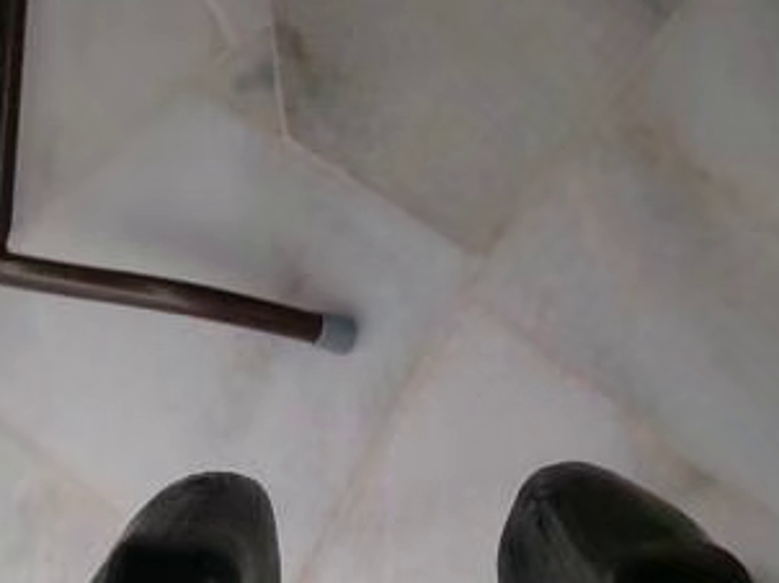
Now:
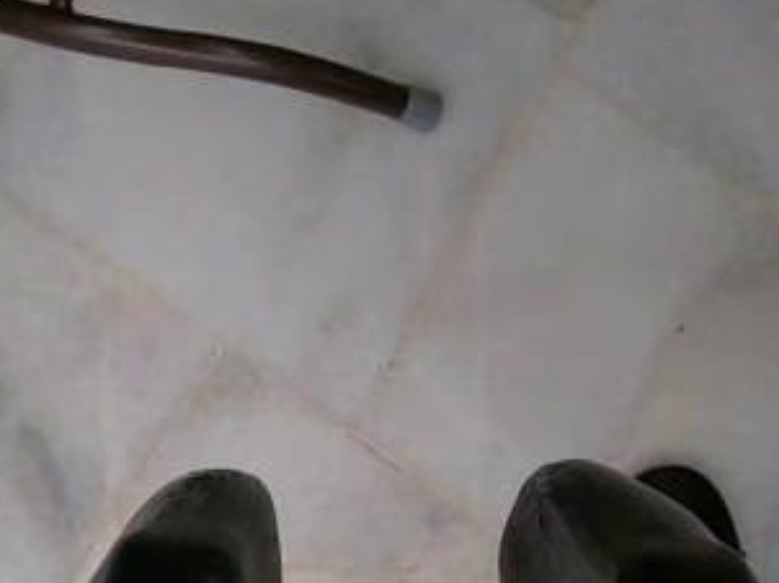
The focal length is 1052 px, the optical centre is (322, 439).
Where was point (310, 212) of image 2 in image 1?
[235, 423]
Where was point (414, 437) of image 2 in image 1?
out of view
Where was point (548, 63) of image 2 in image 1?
[457, 293]
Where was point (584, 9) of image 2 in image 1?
[491, 244]
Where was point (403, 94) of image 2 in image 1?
[318, 321]
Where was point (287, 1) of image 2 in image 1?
[221, 225]
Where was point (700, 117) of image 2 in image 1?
[598, 350]
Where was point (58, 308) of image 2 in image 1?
[0, 501]
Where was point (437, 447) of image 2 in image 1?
out of view
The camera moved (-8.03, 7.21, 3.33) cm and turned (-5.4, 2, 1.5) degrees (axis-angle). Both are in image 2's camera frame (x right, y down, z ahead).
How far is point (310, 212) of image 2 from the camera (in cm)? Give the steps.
In image 1: (235, 423)
Lens distortion: small
With the camera's turn undone = (235, 423) rotated by (5.4, -2, -1.5) degrees = (196, 326)
Parallax in x = 196 − 310 = -114 px
Pixels from centre = 196 − 322 = -126 px
Depth = (focal length × move right − pixels from centre × move ahead) / parallax = (1052 × (-8.03) − (-126) × 3.33) / (-114) = (-8447.56 − (-419.58)) / (-114) = -8027.98 / (-114) = 70.4 cm
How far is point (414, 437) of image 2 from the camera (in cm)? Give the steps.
In image 1: out of view, so can't triangulate
Depth ≈ 68.3 cm
